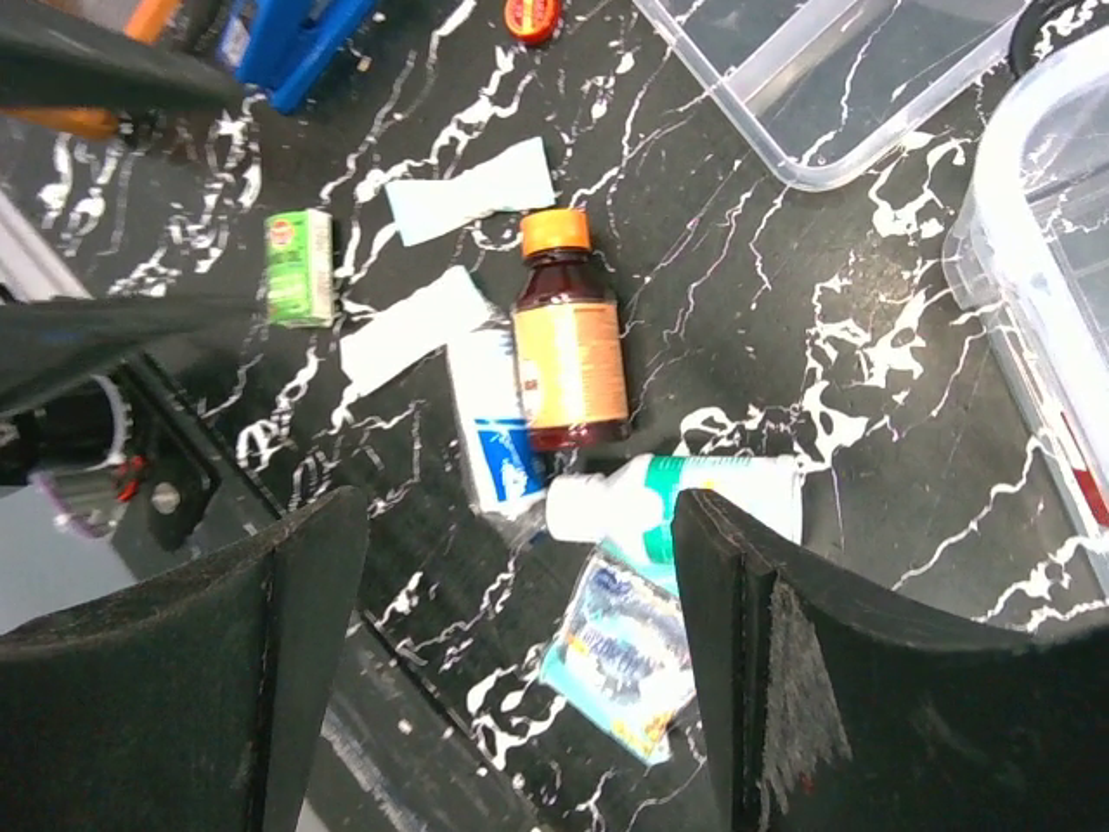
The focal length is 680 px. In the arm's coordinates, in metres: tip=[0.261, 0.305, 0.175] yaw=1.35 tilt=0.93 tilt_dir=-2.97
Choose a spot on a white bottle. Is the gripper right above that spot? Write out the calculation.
White bottle: at (621, 512)
Spot straight below the gripper: (673, 454)
Gap right in the picture: about -0.020 m
Gap up in the picture: about -0.023 m
Picture right, in the arm's axes = (cos(yaw), sin(yaw)) = (cos(1.35), sin(1.35)) = (0.219, 0.976)
Picture up, in the arm's axes = (-sin(yaw), cos(yaw)) = (-0.976, 0.219)
Move = gap right * picture right + gap up * picture up = -0.020 * (0.219, 0.976) + (-0.023) * (-0.976, 0.219) = (0.018, -0.025) m
New position = tip + move = (0.261, 0.305) + (0.018, -0.025) = (0.279, 0.280) m
Length of the move = sqrt(0.018^2 + (-0.025)^2) = 0.031 m
Lined up (within 0.02 m)? 0.031 >= 0.02, so no
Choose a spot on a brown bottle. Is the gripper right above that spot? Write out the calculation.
Brown bottle: at (564, 312)
Spot straight below the gripper: (673, 454)
Gap right in the picture: about -0.045 m
Gap up in the picture: about 0.055 m
Picture right, in the arm's axes = (cos(yaw), sin(yaw)) = (cos(1.35), sin(1.35)) = (0.219, 0.976)
Picture up, in the arm's axes = (-sin(yaw), cos(yaw)) = (-0.976, 0.219)
Move = gap right * picture right + gap up * picture up = -0.045 * (0.219, 0.976) + 0.055 * (-0.976, 0.219) = (-0.064, -0.032) m
New position = tip + move = (0.261, 0.305) + (-0.064, -0.032) = (0.197, 0.273) m
Length of the move = sqrt((-0.064)^2 + (-0.032)^2) = 0.072 m
Lined up (within 0.02 m)? 0.072 >= 0.02, so no
